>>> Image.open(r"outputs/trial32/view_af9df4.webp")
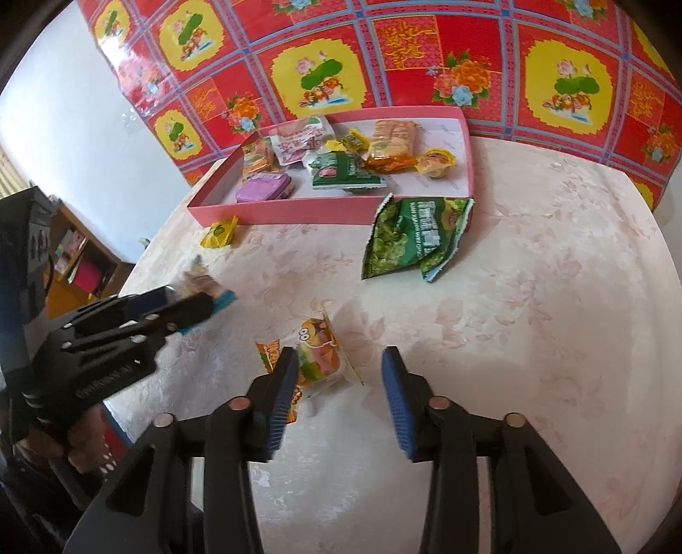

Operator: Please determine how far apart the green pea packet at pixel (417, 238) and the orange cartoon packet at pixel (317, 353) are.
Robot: ~82 mm
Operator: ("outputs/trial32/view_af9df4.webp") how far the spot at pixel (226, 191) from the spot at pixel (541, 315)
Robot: I'd say 340 mm.
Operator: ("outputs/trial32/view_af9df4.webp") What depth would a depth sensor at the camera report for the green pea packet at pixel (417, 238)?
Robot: About 140 mm.
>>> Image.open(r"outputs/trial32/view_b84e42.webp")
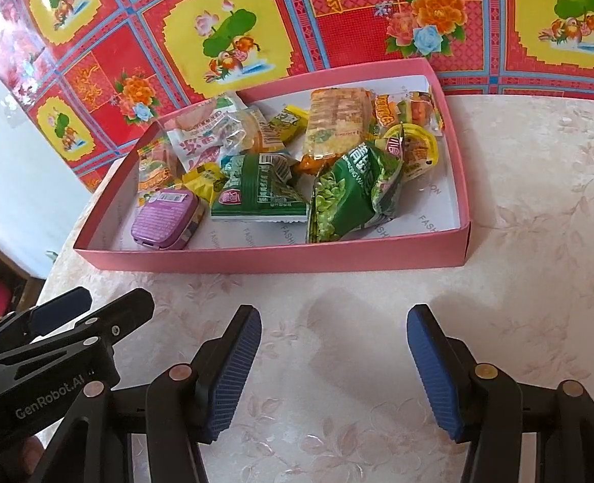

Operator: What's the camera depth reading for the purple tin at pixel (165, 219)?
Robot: It's roughly 201 mm from the lens.
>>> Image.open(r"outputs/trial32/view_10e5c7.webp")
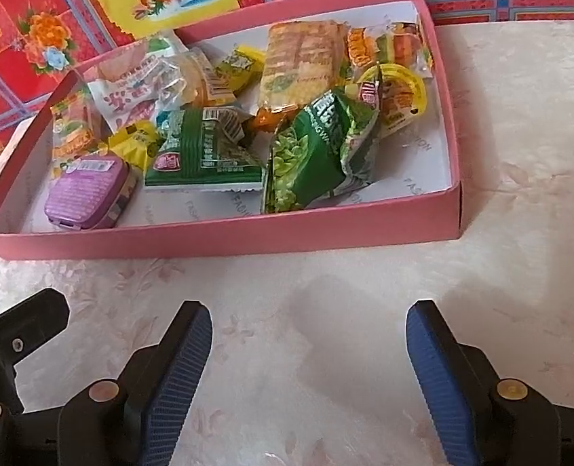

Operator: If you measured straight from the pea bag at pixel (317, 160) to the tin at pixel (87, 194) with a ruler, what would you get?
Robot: The distance is about 131 mm.
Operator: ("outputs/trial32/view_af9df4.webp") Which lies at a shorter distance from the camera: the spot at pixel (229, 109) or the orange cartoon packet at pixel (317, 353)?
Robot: It's the orange cartoon packet at pixel (317, 353).
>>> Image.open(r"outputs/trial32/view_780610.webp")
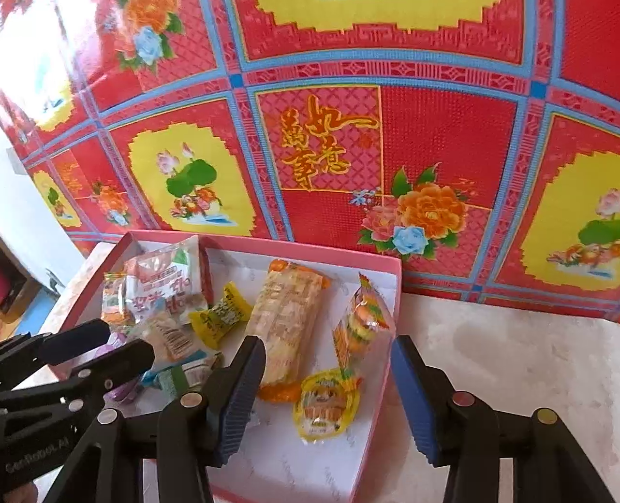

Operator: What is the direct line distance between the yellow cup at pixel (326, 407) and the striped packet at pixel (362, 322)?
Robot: Roughly 51 mm in a straight line.
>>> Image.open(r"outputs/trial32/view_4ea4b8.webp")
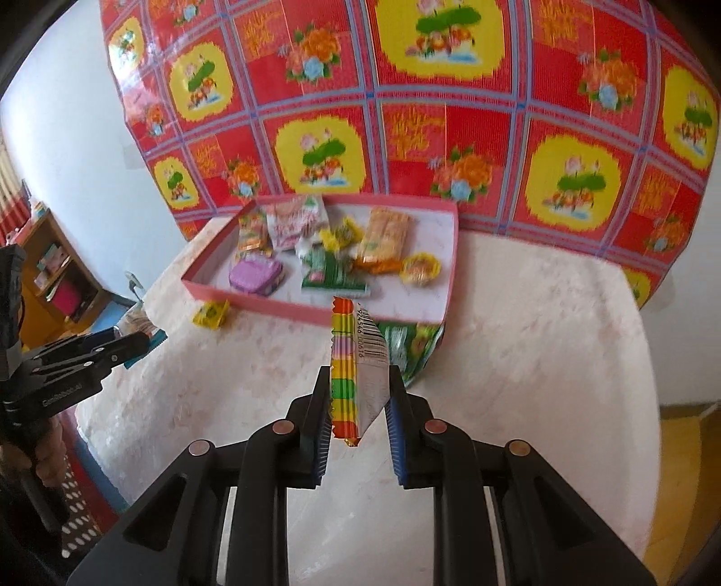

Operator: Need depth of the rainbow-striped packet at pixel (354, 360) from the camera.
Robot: Roughly 93 mm.
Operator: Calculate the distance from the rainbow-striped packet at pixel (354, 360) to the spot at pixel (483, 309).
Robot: approx 174 mm
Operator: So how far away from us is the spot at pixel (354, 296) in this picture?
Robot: Estimated at 247 mm.
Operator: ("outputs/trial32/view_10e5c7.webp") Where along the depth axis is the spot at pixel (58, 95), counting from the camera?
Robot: About 284 mm.
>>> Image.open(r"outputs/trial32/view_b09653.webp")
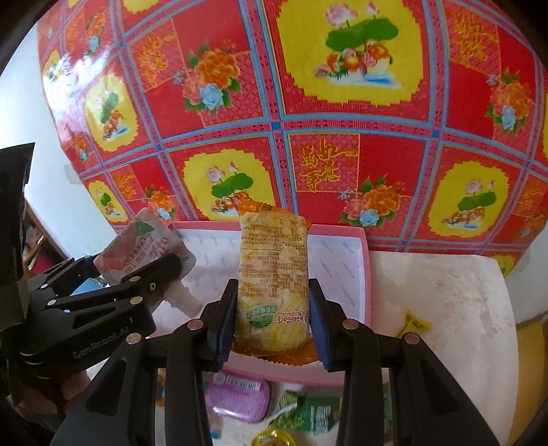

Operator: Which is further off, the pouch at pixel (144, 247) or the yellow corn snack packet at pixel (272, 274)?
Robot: The pouch, it's more distant.
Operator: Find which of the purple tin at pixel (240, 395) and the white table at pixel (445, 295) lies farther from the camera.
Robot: The white table is deeper.
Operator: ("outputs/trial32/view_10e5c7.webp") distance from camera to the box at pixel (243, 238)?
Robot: About 161 mm from the camera.
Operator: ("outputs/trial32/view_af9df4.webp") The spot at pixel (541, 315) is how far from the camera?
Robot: Depth: 122 mm.
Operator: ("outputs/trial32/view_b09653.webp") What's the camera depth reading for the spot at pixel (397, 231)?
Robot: Roughly 220 mm.
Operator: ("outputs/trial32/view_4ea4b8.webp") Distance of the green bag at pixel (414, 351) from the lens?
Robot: That's 177 mm.
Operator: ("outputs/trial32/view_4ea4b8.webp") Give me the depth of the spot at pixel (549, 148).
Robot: I'd say 191 mm.
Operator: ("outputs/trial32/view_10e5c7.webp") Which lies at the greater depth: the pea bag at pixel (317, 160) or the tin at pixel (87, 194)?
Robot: The more distant is the tin.
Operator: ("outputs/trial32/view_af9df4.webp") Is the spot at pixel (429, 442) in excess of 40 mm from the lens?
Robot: Yes
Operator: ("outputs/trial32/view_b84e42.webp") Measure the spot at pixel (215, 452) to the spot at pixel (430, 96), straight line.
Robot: It comes to 241 mm.
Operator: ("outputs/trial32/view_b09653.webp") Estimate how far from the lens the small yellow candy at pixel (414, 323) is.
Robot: Its depth is about 153 mm.
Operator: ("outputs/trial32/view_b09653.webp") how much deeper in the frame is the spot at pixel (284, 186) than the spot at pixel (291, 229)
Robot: 91 mm, approximately.
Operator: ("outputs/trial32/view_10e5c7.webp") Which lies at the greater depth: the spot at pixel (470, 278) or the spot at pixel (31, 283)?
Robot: The spot at pixel (31, 283) sits farther back.
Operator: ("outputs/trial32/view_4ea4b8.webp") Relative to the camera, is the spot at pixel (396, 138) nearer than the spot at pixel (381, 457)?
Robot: No
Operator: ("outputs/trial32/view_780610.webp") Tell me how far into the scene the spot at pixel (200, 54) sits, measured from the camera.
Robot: About 126 mm from the camera.
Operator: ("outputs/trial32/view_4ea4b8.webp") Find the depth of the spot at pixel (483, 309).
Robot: Its depth is about 227 mm.
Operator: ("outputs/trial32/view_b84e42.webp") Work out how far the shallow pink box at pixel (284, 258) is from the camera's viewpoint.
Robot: 147 mm, roughly.
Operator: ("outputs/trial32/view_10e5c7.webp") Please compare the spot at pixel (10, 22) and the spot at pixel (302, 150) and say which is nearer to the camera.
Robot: Closer: the spot at pixel (302, 150)
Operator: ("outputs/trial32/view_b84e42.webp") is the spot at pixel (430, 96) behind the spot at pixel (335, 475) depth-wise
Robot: Yes
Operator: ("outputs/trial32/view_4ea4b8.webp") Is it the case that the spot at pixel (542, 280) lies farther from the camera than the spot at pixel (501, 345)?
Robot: Yes
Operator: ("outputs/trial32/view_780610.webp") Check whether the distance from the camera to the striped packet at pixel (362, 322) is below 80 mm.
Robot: No
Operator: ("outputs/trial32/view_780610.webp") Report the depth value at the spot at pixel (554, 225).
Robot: Its depth is about 126 mm.
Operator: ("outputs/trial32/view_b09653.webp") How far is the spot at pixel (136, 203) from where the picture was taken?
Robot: I'd say 295 mm.
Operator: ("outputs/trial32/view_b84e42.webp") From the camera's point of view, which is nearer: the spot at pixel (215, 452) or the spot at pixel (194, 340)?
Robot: Pretty sure it's the spot at pixel (215, 452).
